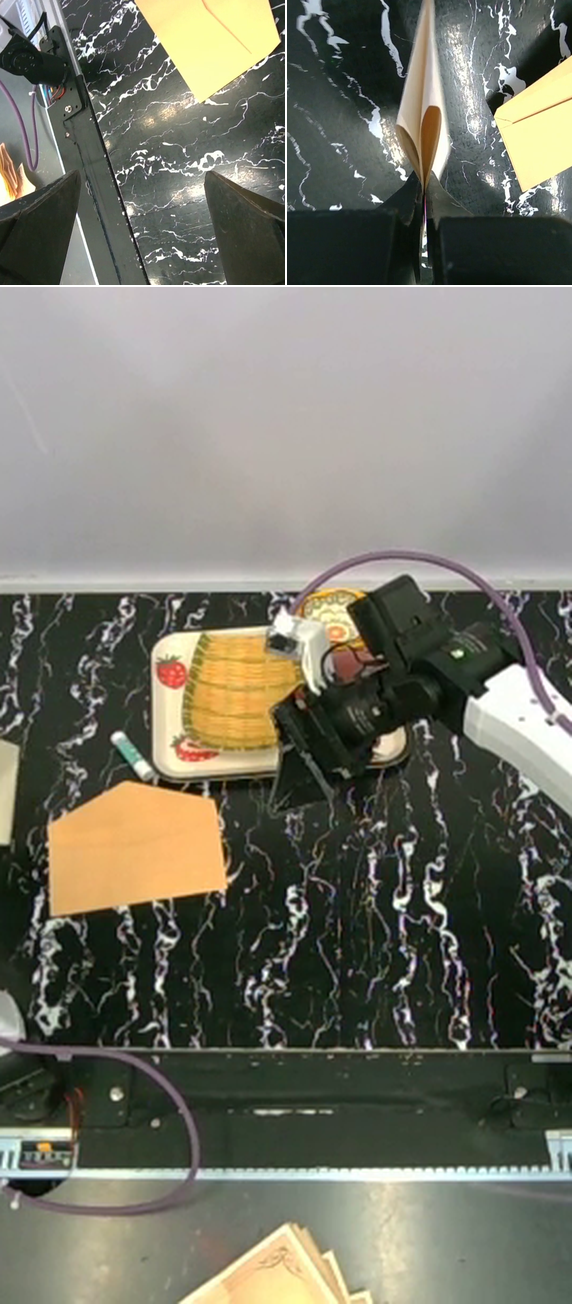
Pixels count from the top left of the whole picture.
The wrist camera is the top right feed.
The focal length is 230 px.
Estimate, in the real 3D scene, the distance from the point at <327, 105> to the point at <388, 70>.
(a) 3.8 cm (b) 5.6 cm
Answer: b
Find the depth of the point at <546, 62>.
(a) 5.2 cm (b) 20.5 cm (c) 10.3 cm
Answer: b
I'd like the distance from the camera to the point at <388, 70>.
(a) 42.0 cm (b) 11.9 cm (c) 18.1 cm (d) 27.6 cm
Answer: c
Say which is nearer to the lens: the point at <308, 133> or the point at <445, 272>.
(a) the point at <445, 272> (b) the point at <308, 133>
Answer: a
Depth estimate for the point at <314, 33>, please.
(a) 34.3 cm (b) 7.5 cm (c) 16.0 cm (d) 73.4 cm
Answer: c
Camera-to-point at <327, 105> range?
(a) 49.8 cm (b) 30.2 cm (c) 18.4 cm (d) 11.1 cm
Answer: c
